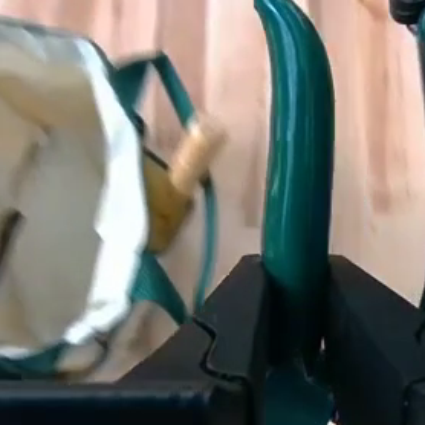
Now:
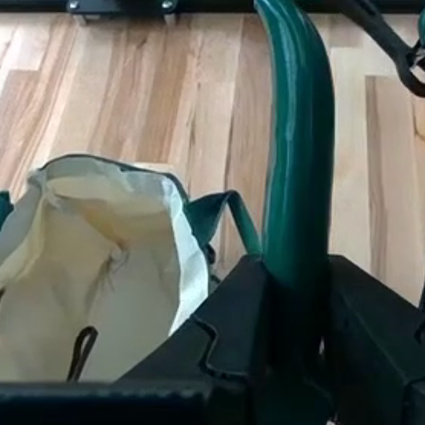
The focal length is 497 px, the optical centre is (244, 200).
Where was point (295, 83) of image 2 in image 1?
moved
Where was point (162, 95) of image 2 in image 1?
out of view
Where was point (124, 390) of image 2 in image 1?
on the gripper
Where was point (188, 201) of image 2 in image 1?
[111, 68]
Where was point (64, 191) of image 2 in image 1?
out of view
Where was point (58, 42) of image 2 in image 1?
out of view
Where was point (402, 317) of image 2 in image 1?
on the gripper
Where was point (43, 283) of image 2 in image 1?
out of view
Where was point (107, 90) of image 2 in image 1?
out of view
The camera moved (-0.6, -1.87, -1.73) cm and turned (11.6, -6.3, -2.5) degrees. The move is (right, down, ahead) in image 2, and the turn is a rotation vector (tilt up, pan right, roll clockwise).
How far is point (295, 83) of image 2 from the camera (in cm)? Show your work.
In image 1: it moved, so can't triangulate
Estimated depth ≈ 8.9 cm
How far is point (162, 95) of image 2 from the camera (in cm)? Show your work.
In image 1: out of view, so can't triangulate
Estimated depth ≈ 52.1 cm
